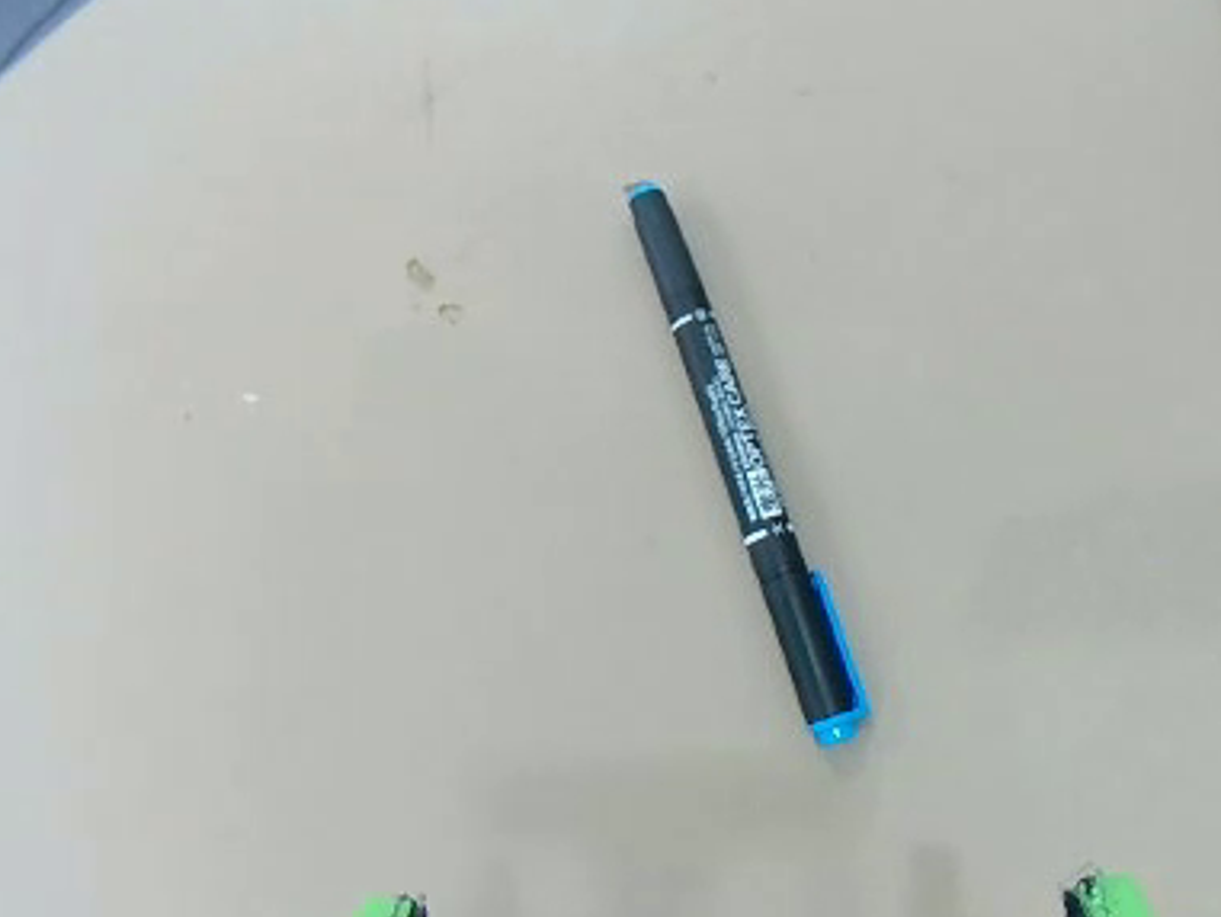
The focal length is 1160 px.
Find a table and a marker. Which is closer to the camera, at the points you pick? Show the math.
Table: pixel (171, 620), depth ~ 27.3 cm
Marker: pixel (745, 466), depth ~ 24.4 cm
Depths: 24.4 < 27.3
Answer: marker
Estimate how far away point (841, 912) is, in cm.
24.2
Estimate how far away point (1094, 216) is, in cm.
24.9
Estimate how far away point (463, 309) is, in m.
0.269
